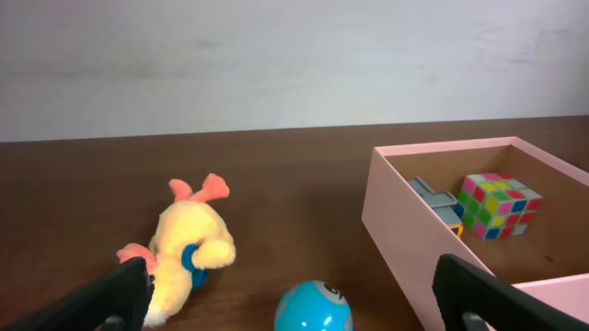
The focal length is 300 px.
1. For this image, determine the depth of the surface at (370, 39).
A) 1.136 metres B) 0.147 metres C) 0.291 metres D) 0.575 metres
D) 0.575 metres
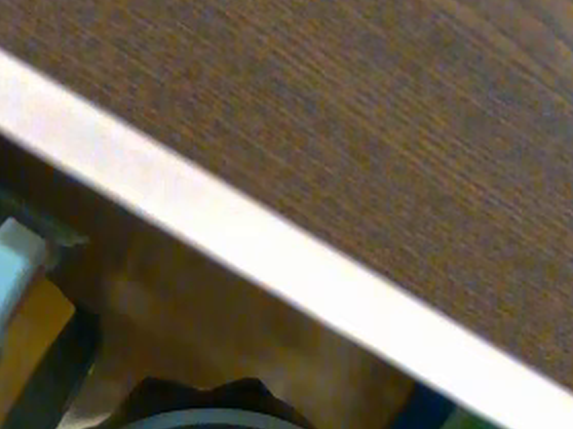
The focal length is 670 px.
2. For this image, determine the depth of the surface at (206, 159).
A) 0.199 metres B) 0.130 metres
B) 0.130 metres
